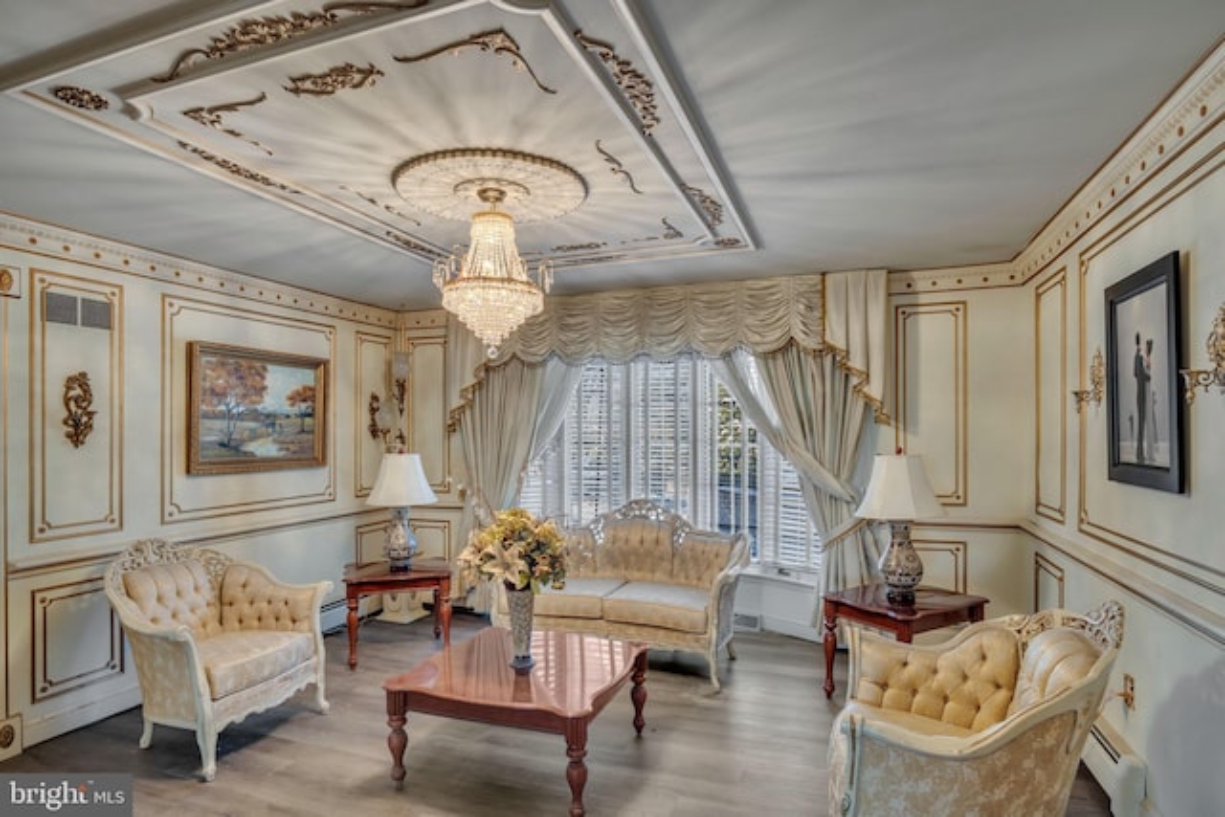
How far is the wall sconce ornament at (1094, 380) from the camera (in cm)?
288.5
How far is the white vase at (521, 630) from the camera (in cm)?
301.6
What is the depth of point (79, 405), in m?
3.34
